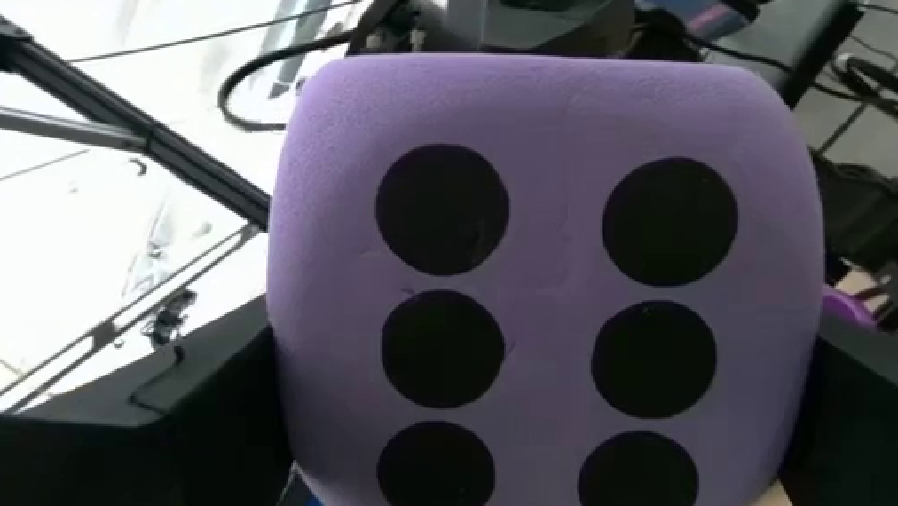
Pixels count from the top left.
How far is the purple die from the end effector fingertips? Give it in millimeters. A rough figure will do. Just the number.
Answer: 34
